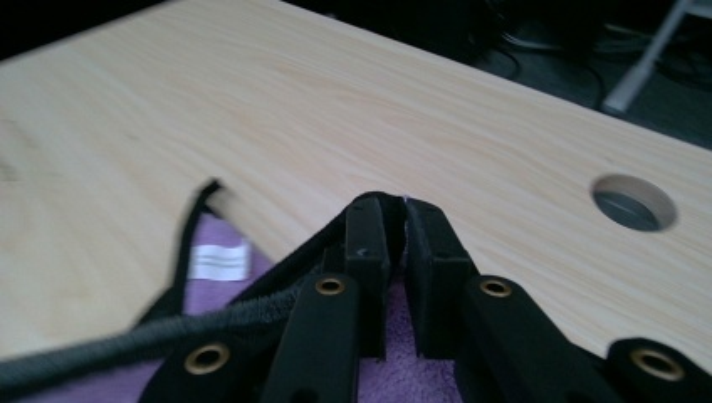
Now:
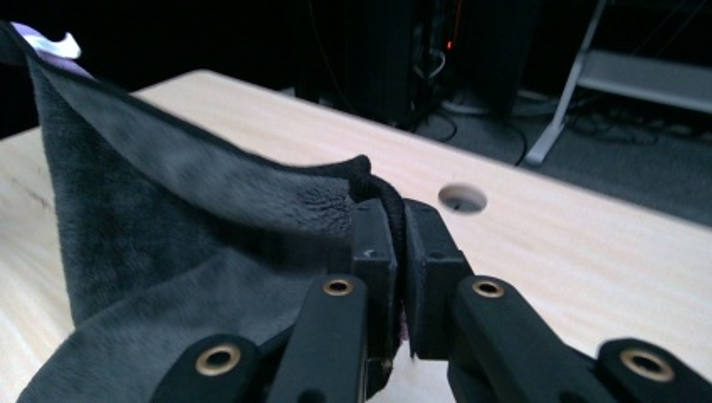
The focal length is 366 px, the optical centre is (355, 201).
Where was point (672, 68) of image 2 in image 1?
out of view
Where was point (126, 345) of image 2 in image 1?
out of view
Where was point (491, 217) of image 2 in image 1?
[691, 240]
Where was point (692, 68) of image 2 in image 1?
out of view
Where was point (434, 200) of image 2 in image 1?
[586, 202]
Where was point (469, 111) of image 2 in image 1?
[536, 47]
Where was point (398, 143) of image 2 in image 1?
[512, 99]
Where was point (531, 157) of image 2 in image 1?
[610, 105]
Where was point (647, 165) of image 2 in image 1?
out of view
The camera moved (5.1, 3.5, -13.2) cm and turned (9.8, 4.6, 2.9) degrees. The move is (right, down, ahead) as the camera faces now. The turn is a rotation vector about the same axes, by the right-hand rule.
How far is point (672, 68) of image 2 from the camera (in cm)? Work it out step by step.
Same point in image 1: out of view, so can't triangulate
Estimated depth ≈ 145.4 cm
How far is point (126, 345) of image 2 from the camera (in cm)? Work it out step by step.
Same point in image 1: out of view, so can't triangulate
Estimated depth ≈ 21.1 cm
